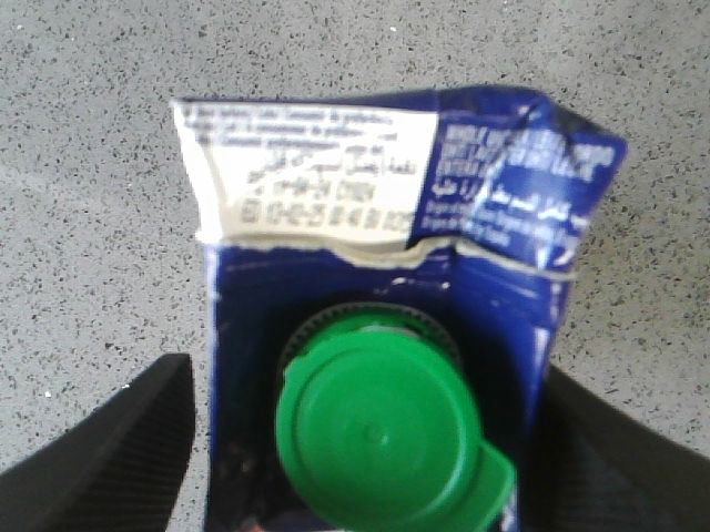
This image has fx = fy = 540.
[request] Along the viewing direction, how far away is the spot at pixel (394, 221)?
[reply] Approximately 0.091m.
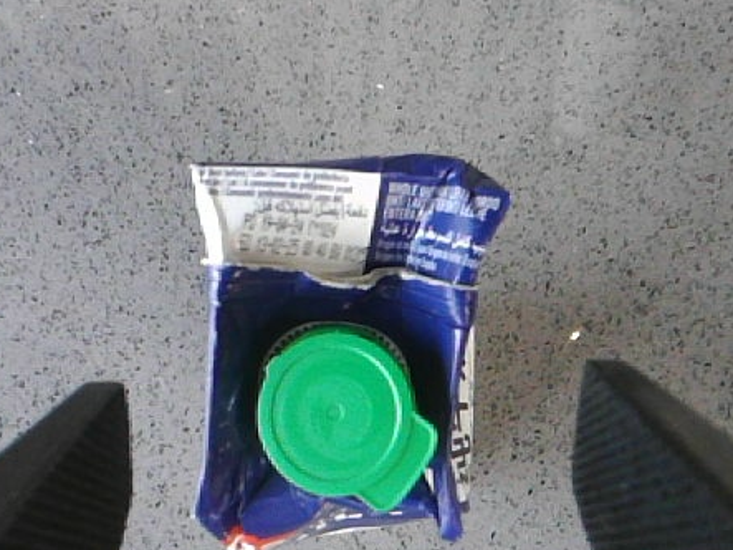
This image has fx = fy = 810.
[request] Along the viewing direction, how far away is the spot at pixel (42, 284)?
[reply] Approximately 0.371m.
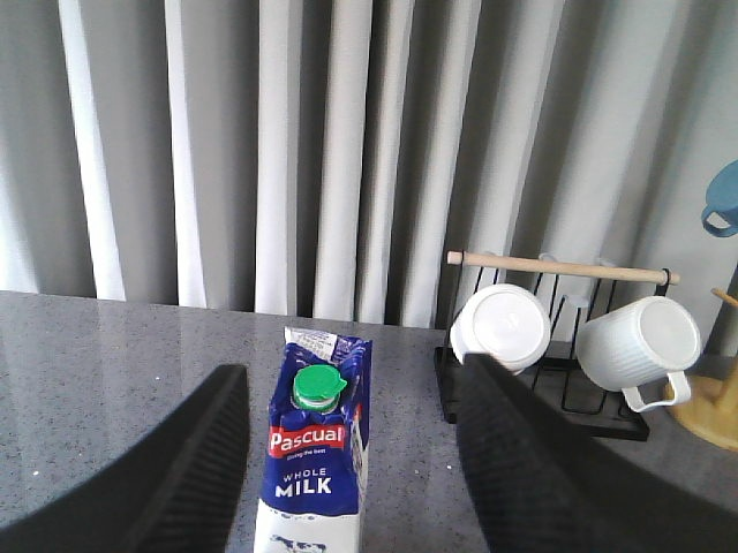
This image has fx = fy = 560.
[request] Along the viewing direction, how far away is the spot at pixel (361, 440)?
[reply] Approximately 0.400m.
